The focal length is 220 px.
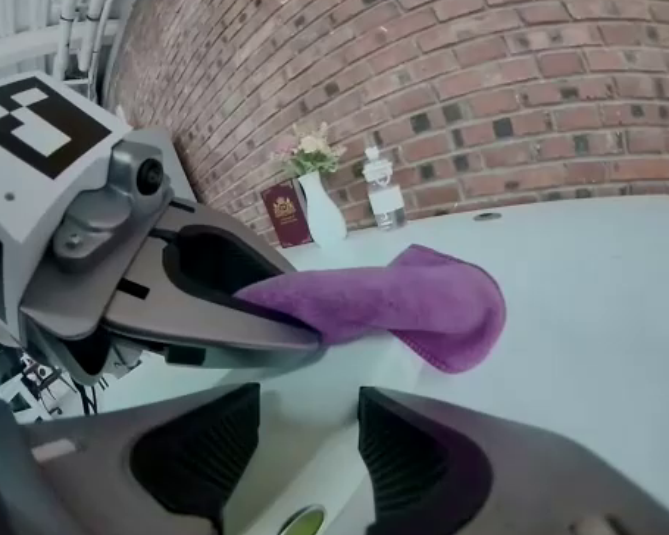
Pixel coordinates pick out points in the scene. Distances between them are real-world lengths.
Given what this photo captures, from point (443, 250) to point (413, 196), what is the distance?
0.27m

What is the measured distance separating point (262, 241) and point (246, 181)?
82.4 centimetres

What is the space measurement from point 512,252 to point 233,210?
1.01m

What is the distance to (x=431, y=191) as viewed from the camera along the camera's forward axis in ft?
1.78

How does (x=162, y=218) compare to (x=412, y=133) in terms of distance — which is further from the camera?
(x=412, y=133)

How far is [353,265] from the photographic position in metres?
0.43

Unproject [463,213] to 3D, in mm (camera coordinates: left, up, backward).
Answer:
(-314, 130, -502)

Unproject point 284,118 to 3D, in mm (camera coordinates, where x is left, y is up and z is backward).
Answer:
(148, 477, -622)

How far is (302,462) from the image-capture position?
12.4 centimetres

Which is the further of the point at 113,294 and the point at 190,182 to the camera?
the point at 190,182

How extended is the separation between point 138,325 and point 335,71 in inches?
27.56

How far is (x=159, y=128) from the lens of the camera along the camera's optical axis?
77.8 cm

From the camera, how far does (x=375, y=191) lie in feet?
1.75

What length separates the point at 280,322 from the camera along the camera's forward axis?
0.10 meters

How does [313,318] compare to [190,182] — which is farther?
[190,182]

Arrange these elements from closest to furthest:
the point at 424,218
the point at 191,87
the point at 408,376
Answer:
the point at 408,376 < the point at 424,218 < the point at 191,87

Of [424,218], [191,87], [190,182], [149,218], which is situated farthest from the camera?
[190,182]

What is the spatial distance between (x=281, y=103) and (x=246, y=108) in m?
0.17

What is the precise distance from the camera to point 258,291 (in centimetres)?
11.3

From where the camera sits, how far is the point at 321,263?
50.4 cm

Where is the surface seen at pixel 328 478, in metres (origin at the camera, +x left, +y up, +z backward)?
(0.000, -0.137, -0.111)

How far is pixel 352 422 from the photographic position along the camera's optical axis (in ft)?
0.48

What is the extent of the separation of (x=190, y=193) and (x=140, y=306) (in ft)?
3.69
